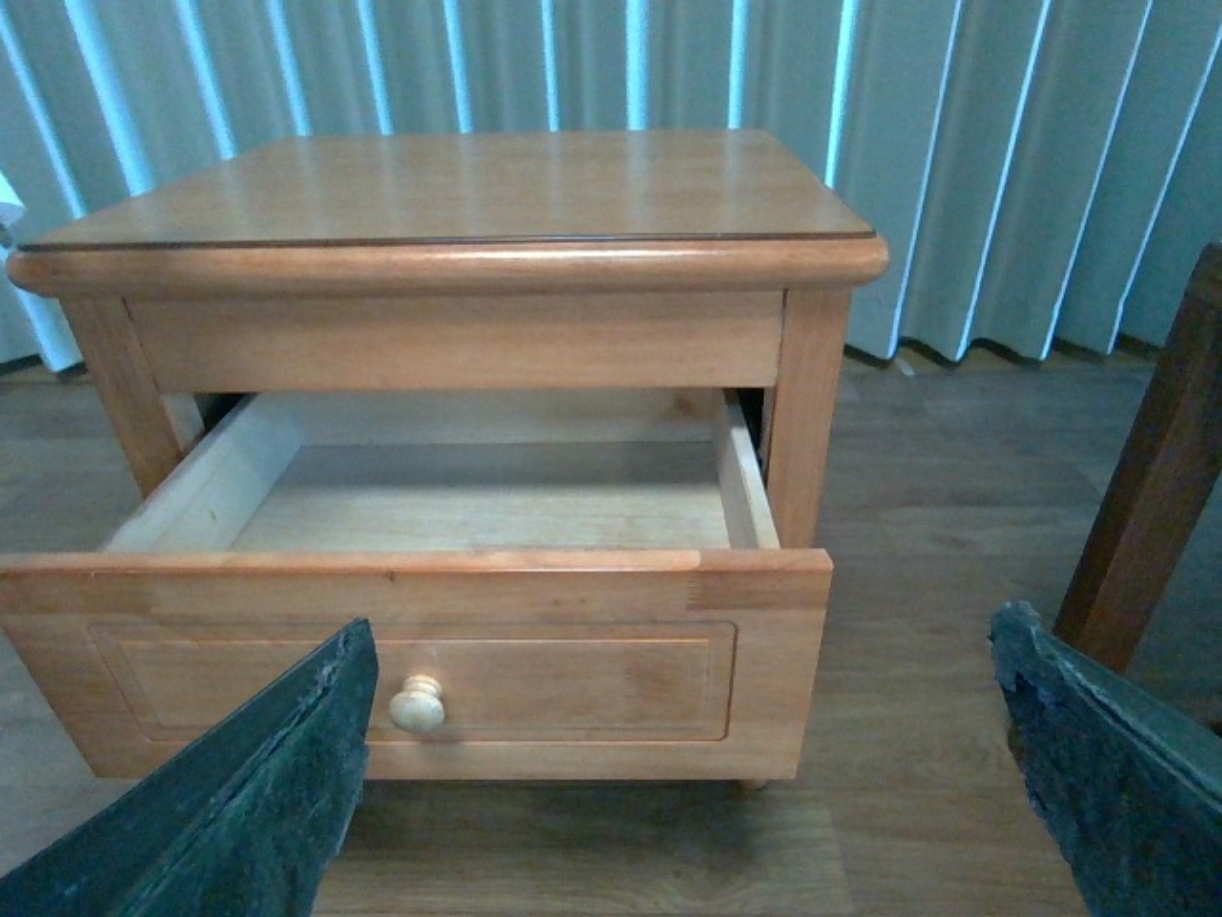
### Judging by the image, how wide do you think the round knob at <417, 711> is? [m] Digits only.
0.023

